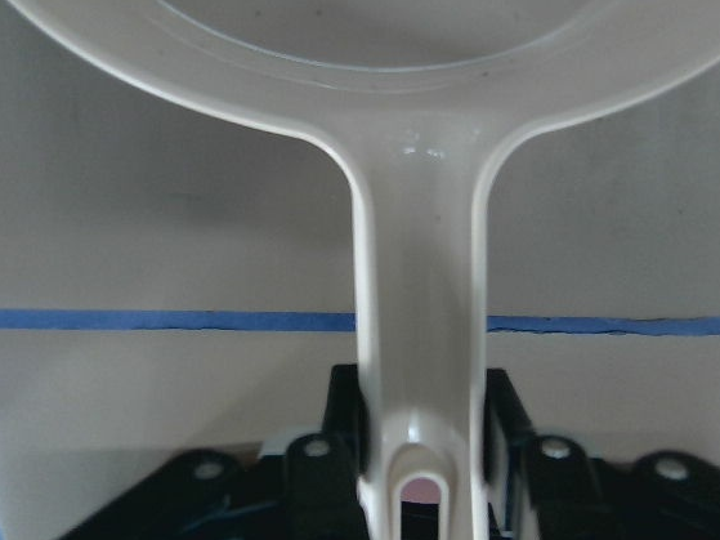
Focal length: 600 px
**Work out whether the spot at pixel <240, 511> or the spot at pixel <572, 318> is the more distant one.**
spot at pixel <572, 318>

**Is the distance from the camera to the spot at pixel <173, 348> smaller than the distance from the camera to the spot at pixel <532, 538>? Reply YES or NO.**
NO

**Depth check: is the spot at pixel <530, 205> in front of the spot at pixel <57, 530> from the camera's point of view? Reply YES or NO.**
YES

**Estimate depth: the spot at pixel <375, 401>. Answer in cm.**
14.4

